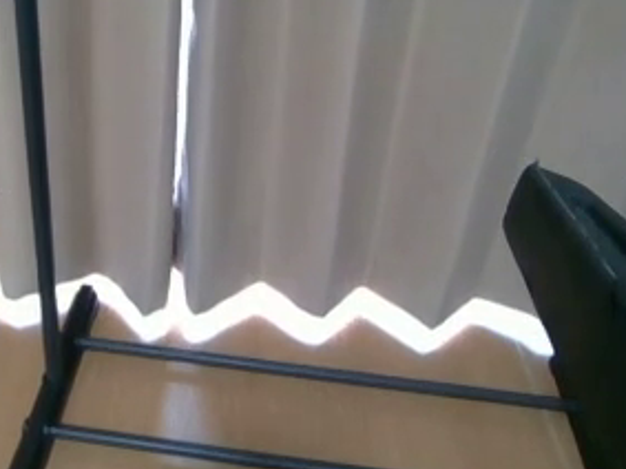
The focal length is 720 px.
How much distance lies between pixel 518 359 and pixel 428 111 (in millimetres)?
436

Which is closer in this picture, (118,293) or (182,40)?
(182,40)

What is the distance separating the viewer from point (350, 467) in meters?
0.960

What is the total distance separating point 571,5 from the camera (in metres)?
0.887

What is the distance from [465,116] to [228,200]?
330mm

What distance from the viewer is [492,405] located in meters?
1.094

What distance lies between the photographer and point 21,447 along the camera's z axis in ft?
2.835

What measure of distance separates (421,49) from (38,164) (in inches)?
18.76

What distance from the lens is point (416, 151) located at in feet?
3.263

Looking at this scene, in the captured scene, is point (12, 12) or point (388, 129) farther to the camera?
point (388, 129)

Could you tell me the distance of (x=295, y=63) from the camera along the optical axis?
90.7 centimetres

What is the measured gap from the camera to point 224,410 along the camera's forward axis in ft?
3.305

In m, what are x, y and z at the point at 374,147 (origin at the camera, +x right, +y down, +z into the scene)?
(0.076, -0.117, 0.985)

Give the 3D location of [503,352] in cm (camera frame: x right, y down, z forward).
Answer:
(28.2, 17.9, 117.1)

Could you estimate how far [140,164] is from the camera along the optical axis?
3.161ft

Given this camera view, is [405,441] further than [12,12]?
Yes

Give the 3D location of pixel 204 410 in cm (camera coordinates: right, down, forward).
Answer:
(-15.3, 24.4, 100.2)

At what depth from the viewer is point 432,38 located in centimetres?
90.0

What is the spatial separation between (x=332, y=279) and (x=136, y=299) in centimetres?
30.4

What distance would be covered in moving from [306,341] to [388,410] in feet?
0.526

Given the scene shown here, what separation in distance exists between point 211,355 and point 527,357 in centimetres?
48.4
